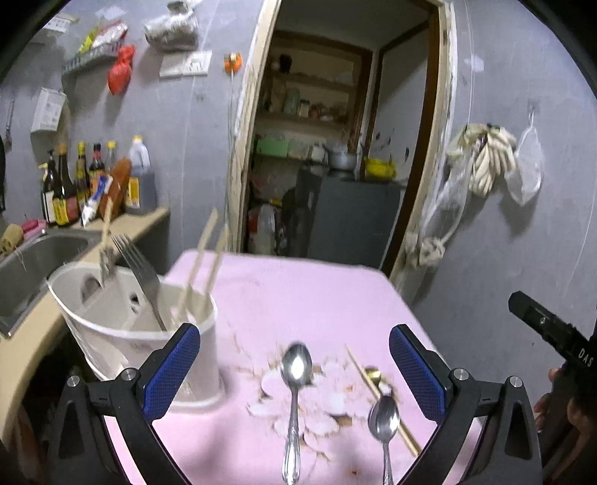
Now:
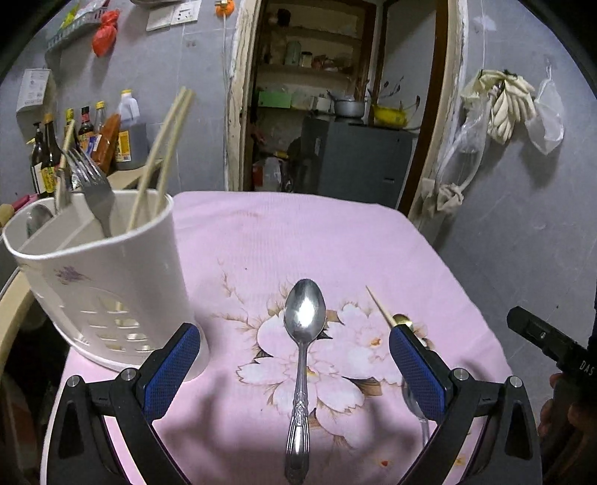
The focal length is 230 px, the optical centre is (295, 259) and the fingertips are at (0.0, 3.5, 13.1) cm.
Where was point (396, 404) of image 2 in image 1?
[363, 432]
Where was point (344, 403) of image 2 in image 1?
[324, 430]
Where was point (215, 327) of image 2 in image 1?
[229, 375]
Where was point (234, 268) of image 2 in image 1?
[241, 330]
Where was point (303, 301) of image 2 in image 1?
[296, 359]
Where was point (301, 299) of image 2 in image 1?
[294, 357]
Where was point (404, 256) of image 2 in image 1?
[381, 316]
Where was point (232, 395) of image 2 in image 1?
[243, 424]
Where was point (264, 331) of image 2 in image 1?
[266, 380]
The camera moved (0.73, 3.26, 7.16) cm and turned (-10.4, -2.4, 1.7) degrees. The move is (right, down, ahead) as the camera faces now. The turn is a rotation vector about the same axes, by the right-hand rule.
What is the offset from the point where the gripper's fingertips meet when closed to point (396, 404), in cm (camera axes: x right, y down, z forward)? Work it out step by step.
Match in image 1: (363, 432)
Lens distortion: too large to triangulate
Estimated depth: about 14.4 cm
Right of the camera: about 8.1 cm
Down from the camera: about 11.5 cm
From the fingertips = (right, down, depth) - fingertips = (8.1, 11.5, 14.4) - (0.0, 3.5, 13.1) = (8.1, 8.0, 1.3) cm
Is that point where the fingertips would close? no
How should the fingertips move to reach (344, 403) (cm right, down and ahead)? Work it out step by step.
Match in image 1: (324, 430)
Lens distortion: too large to triangulate
Estimated depth: about 14.3 cm
Right of the camera: about 3.7 cm
Down from the camera: about 10.5 cm
From the fingertips = (right, down, depth) - fingertips = (3.7, 10.5, 14.3) - (0.0, 3.5, 13.1) = (3.7, 7.0, 1.2) cm
Is that point where the fingertips would close? no
